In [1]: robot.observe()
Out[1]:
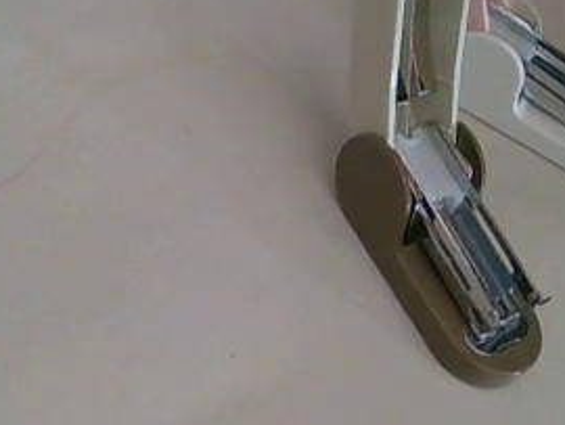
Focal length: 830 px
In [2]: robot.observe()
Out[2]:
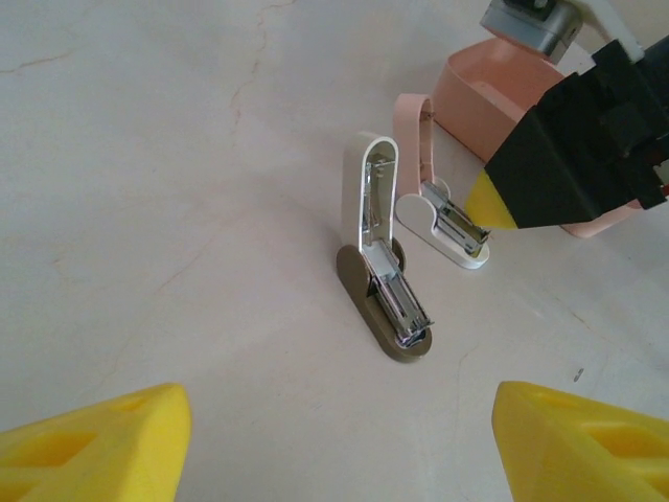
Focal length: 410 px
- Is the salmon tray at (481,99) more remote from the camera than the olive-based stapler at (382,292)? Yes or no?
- Yes
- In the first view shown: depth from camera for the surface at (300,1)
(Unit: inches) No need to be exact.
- 10 in
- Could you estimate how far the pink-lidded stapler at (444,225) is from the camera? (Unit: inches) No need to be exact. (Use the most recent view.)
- 10 in
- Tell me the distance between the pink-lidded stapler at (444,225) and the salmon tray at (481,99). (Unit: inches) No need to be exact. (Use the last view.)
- 4 in
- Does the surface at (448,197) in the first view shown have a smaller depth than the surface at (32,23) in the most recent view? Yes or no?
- Yes
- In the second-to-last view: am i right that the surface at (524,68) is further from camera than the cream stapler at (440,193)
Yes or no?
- Yes
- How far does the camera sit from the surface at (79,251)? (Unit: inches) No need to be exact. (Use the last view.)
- 7 in
